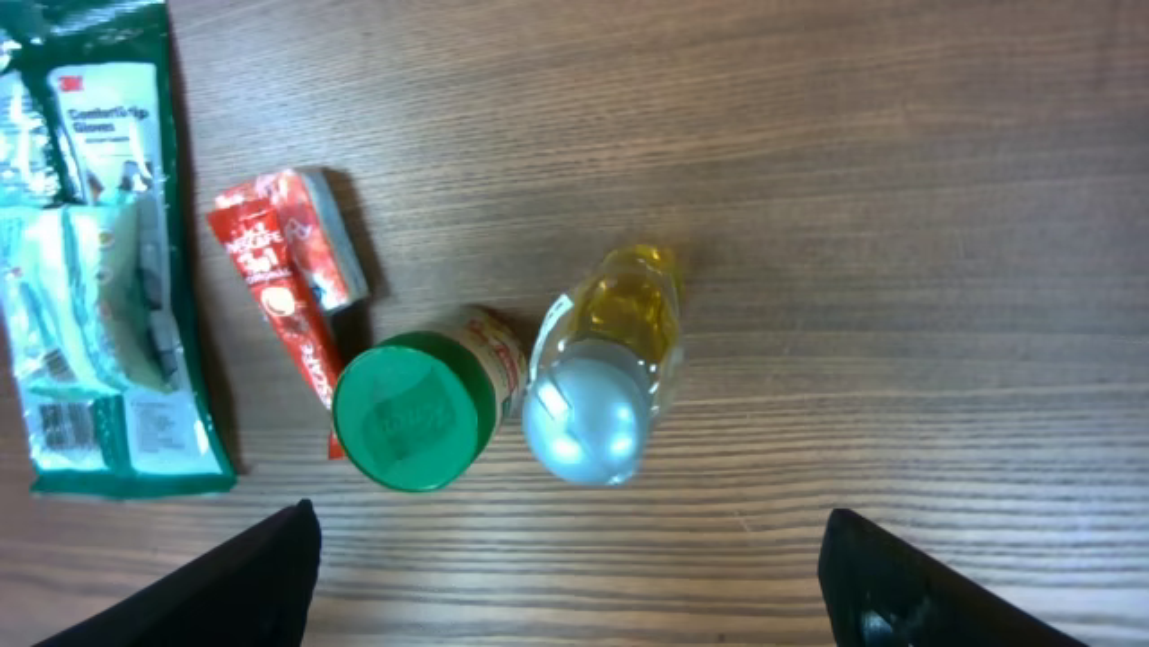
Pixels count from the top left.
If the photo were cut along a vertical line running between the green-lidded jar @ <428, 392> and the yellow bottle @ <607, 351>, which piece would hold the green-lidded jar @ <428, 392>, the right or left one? left
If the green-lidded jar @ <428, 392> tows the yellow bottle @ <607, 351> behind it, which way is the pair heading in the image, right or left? left
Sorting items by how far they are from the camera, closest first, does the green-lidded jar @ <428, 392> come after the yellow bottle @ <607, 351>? yes
